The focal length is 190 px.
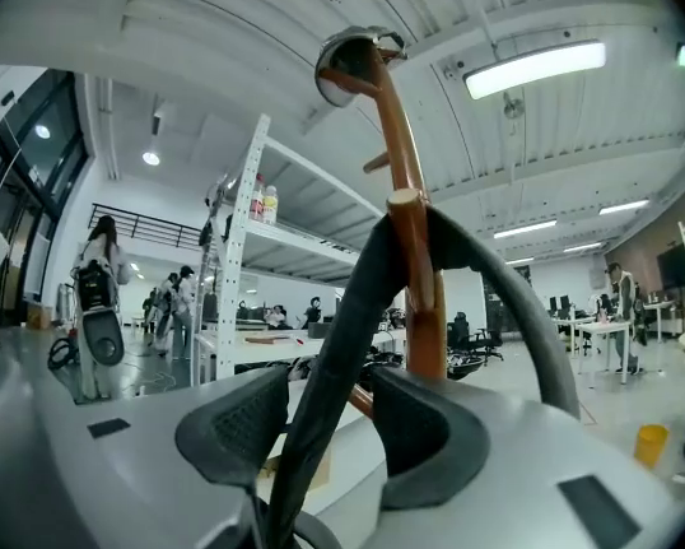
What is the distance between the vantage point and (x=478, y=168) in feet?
6.693

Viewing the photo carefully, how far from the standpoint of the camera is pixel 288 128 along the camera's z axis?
4.667 feet

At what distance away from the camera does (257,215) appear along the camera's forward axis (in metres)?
0.617

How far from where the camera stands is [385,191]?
2681 mm

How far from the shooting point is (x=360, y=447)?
0.869 m

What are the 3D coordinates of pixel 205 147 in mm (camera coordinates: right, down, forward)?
(-2612, -2497, 2752)

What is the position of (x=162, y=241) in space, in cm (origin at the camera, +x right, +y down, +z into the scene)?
(-459.5, -84.2, 366.5)

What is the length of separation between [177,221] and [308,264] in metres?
5.142

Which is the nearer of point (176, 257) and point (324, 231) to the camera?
point (324, 231)

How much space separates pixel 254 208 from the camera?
604 millimetres

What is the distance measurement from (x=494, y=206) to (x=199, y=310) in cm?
407.2

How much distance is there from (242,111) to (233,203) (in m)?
0.879

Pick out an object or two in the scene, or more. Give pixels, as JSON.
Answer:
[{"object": "pole", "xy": [424, 288]}, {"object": "strap", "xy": [340, 339]}]

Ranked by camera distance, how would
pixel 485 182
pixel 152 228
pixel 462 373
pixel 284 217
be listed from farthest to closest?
pixel 152 228 > pixel 485 182 > pixel 462 373 > pixel 284 217

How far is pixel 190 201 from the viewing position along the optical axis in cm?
405.8

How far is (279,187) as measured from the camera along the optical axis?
1003 mm

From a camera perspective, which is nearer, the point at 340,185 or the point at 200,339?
the point at 200,339

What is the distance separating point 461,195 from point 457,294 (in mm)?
2839
